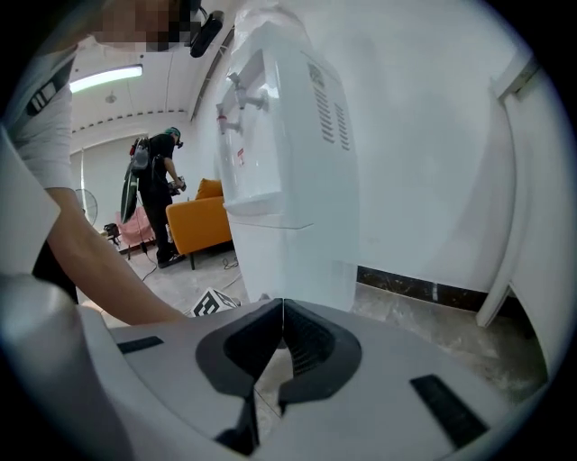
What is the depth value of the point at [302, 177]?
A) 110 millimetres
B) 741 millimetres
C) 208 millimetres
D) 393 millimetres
C)
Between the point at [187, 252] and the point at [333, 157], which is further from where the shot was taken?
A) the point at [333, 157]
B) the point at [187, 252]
B)
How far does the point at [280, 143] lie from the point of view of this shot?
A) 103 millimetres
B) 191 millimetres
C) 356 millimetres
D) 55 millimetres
B)
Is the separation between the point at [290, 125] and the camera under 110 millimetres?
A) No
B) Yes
A)
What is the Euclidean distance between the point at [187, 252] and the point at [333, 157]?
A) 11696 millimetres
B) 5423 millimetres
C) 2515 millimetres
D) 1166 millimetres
D)
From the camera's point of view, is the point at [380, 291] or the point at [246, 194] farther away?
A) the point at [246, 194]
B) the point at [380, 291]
B)
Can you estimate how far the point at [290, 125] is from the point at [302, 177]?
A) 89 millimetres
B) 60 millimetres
A)
